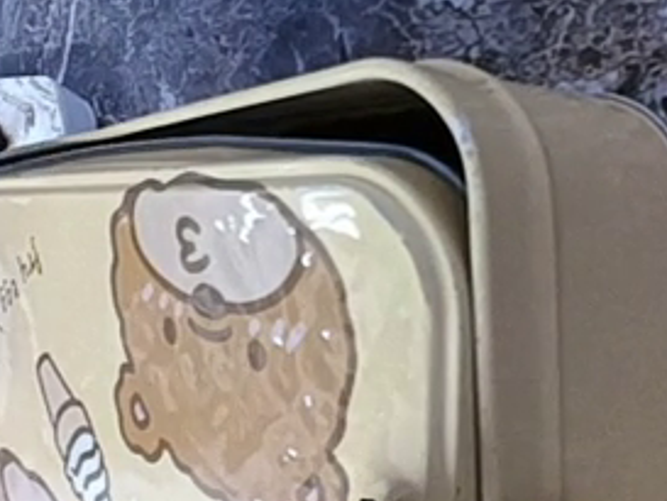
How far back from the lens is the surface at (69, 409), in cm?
16.2 centimetres

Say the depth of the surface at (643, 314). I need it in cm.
10.6 centimetres

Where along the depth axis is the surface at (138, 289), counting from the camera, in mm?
136 millimetres

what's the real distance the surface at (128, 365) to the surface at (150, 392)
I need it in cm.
0.7 centimetres

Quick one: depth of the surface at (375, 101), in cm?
10.9 centimetres

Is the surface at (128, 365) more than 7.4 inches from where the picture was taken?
no

